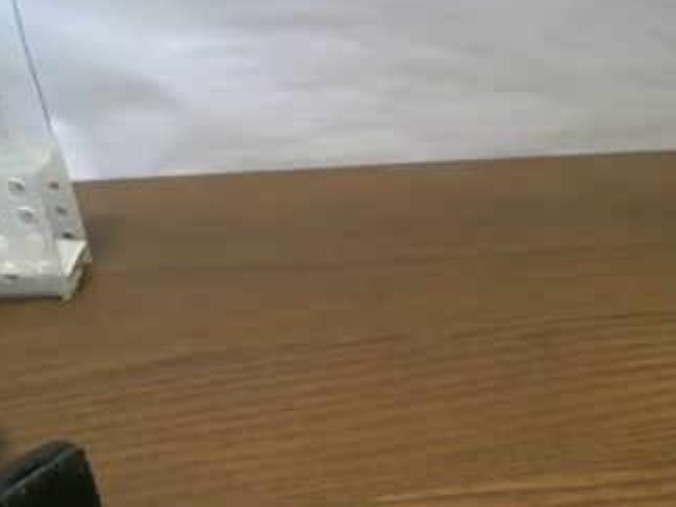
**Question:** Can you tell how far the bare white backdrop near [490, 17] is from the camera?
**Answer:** 57.3cm

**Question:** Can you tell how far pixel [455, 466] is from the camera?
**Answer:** 31.9cm

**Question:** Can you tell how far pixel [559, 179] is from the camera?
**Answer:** 59.3cm

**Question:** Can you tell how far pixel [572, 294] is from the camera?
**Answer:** 43.6cm

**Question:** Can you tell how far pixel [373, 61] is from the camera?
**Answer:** 59.1cm

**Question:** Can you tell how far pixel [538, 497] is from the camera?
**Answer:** 29.7cm

